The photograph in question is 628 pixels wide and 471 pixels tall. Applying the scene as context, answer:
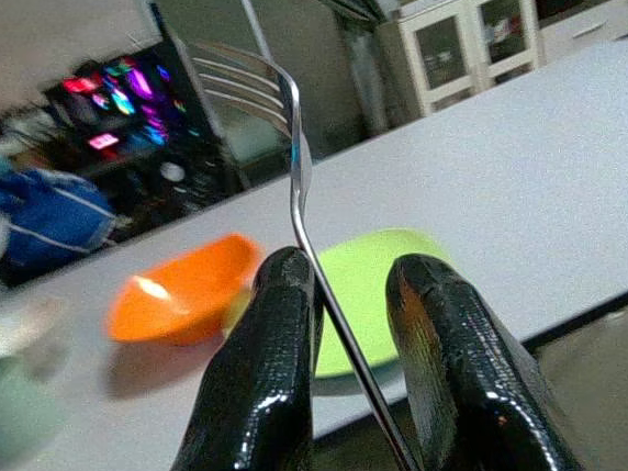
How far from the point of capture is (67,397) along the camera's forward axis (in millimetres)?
468

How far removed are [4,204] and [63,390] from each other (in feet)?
2.25

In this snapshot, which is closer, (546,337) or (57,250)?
(546,337)

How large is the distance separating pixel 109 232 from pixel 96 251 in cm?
5.2

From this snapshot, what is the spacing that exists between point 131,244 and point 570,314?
799 mm

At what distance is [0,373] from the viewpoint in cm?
41.9

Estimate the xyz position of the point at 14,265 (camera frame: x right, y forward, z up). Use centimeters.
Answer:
(-65.5, 98.6, -6.5)

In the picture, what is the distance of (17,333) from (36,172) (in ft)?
1.91

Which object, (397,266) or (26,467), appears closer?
(397,266)

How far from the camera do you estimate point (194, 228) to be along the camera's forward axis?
834 millimetres

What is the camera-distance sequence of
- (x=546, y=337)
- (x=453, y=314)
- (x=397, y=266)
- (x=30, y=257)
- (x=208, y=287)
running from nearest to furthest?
1. (x=453, y=314)
2. (x=397, y=266)
3. (x=546, y=337)
4. (x=208, y=287)
5. (x=30, y=257)

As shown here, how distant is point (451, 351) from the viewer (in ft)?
0.21

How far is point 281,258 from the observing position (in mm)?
93

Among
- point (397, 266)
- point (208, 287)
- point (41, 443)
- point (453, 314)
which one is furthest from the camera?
point (208, 287)

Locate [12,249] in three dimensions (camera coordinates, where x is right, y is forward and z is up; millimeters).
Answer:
(-650, 972, -31)

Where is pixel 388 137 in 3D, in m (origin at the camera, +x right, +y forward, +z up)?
(0.150, 0.902, 0.197)

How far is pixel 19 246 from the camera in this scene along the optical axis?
0.97 meters

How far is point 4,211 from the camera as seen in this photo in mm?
982

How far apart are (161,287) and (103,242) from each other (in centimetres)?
56.0

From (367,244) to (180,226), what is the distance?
0.50 meters

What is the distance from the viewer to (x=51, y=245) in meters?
0.99

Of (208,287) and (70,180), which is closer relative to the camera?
(208,287)

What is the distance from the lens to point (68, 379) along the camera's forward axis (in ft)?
1.64
